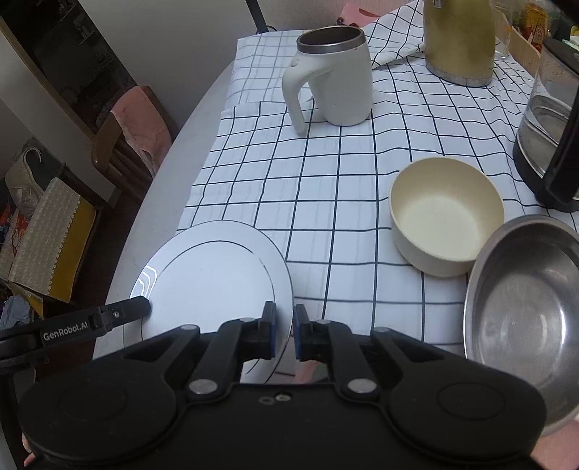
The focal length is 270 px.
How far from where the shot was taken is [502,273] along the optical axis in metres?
0.181

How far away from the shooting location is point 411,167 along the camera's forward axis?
0.746 ft

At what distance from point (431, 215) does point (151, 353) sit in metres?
0.274

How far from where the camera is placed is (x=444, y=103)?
323 millimetres

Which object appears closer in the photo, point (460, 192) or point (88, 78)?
point (460, 192)

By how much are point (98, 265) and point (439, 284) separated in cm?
184.6

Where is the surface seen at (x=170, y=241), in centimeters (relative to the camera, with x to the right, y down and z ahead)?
(-9.2, -0.4, 20.5)

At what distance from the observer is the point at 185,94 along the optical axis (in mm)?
867

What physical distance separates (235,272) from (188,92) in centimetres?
96.7

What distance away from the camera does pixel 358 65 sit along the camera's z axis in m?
0.264

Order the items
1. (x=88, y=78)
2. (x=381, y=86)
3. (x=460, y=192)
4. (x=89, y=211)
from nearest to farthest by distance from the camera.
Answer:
1. (x=460, y=192)
2. (x=381, y=86)
3. (x=89, y=211)
4. (x=88, y=78)

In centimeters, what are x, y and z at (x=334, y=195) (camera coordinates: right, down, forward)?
(5.7, -5.9, 30.2)

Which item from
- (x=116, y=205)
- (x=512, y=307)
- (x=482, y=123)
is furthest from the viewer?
(x=116, y=205)

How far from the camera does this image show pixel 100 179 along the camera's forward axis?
1612mm

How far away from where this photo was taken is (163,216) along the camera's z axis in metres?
0.379

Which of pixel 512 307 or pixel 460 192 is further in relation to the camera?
pixel 460 192

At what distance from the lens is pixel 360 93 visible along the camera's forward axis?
30.5 cm

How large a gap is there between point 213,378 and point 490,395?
6.9cm

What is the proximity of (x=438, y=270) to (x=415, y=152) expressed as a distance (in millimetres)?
167

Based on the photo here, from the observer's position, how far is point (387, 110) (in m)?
0.344

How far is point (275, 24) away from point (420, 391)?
0.905 meters

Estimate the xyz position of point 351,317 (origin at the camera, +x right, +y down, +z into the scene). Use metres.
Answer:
(0.061, 0.065, 0.235)

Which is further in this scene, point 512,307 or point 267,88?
point 267,88
